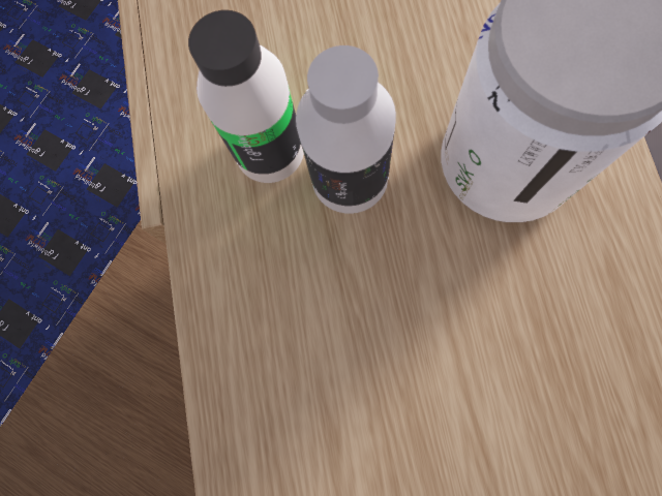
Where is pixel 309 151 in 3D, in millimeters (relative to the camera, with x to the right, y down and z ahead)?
(-10, -47, 243)

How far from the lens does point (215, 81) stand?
0.224 metres

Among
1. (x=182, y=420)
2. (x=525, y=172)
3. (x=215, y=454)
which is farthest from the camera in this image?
(x=182, y=420)

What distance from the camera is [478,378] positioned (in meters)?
0.287

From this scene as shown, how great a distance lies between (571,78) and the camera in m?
0.189

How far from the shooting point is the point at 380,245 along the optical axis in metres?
0.309

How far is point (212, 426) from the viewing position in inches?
11.43

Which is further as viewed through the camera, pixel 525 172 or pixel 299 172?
pixel 299 172

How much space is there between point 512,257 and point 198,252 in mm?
194

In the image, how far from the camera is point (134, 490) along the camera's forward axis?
0.889m

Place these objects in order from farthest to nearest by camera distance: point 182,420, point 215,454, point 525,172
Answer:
point 182,420 > point 215,454 > point 525,172

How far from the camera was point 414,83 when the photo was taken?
334 millimetres

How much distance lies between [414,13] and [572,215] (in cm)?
17.3

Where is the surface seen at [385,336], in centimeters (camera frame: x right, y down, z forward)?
(3.2, 5.2, 29.6)

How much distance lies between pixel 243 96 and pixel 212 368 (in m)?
0.159

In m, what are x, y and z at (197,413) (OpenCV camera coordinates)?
(-0.078, 0.097, 0.293)

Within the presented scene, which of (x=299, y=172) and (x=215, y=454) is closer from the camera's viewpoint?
(x=215, y=454)

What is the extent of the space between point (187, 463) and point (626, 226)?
835 millimetres

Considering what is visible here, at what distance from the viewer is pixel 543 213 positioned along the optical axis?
0.290 metres

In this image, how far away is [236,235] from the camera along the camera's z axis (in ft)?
1.039

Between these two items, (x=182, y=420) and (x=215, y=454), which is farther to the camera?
(x=182, y=420)

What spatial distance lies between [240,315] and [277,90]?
13.6 cm
